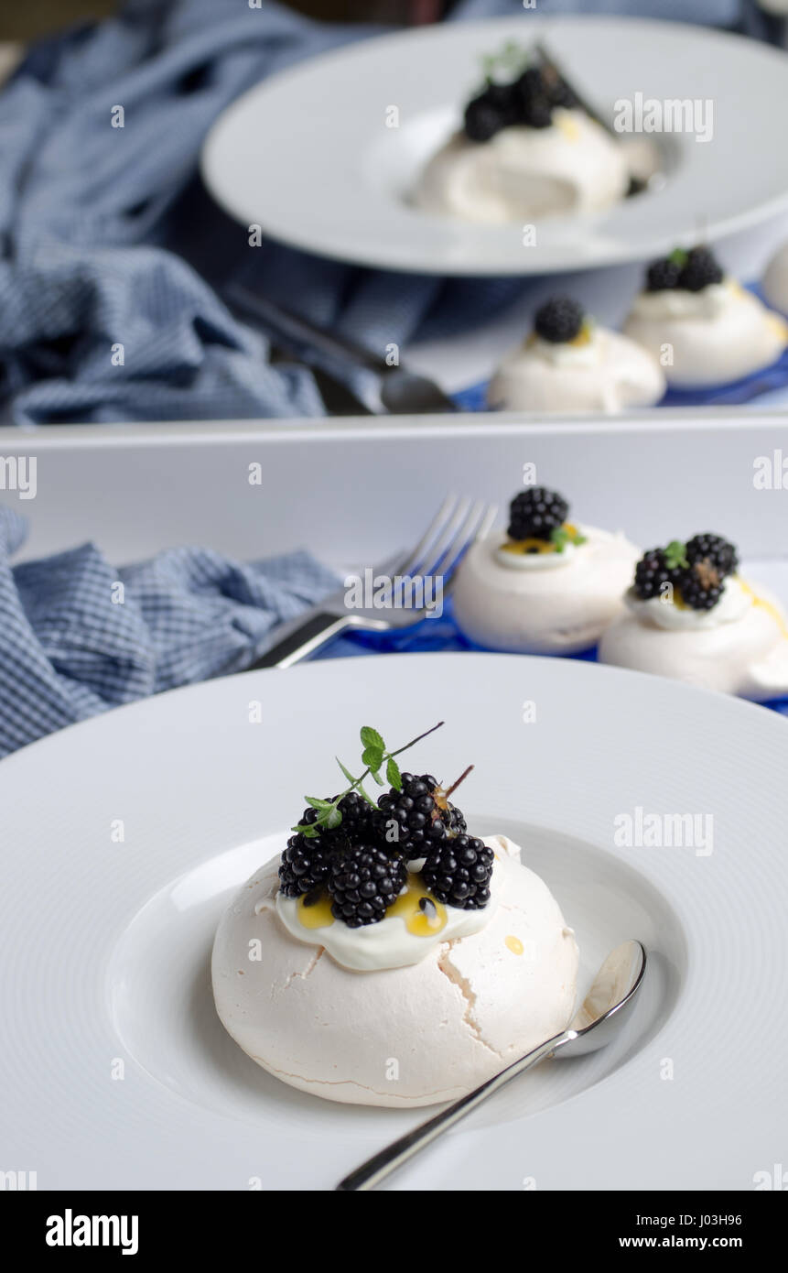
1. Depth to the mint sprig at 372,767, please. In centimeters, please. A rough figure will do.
47 centimeters
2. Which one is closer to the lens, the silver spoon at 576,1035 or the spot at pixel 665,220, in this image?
The silver spoon at 576,1035
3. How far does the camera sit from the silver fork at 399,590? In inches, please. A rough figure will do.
26 inches
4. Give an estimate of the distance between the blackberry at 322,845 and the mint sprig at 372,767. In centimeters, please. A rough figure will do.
2 centimeters
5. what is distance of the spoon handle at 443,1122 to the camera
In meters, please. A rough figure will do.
0.43 meters
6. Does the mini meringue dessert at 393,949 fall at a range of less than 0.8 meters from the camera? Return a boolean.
True
